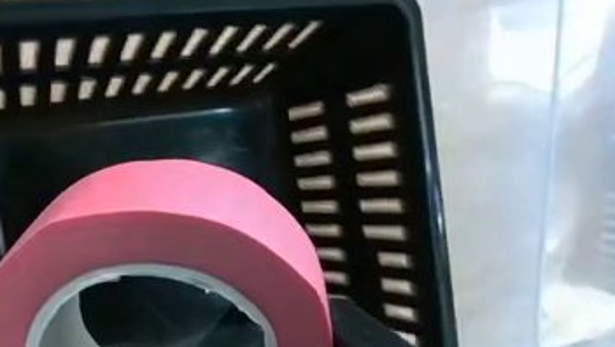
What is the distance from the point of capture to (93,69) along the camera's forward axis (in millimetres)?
123

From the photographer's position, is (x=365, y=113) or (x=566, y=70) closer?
(x=365, y=113)

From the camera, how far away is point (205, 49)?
132 mm

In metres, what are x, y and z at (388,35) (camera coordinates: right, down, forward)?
(0.019, -0.032, 0.143)

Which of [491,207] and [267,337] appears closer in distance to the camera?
[267,337]

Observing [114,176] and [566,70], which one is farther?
[566,70]

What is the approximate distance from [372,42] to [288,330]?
85 millimetres

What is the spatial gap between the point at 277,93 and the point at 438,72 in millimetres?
66

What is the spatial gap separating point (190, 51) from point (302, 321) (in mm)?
74

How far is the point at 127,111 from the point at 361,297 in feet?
0.28

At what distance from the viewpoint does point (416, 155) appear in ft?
0.48

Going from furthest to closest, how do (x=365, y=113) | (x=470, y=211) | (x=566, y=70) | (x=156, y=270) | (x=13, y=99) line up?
(x=566, y=70) → (x=470, y=211) → (x=365, y=113) → (x=13, y=99) → (x=156, y=270)

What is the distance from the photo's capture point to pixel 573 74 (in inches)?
9.64

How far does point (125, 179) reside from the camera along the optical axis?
0.09m

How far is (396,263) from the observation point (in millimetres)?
153

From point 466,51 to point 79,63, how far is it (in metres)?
0.15

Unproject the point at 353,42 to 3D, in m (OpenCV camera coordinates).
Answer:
(0.011, -0.033, 0.150)

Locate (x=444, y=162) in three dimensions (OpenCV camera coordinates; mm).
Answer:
(48, -3, 211)

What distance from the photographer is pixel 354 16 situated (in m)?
0.14

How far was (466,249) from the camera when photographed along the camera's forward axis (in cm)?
21.6

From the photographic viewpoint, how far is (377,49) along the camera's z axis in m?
0.15

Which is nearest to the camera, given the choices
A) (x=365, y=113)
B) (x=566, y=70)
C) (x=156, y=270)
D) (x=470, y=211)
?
(x=156, y=270)
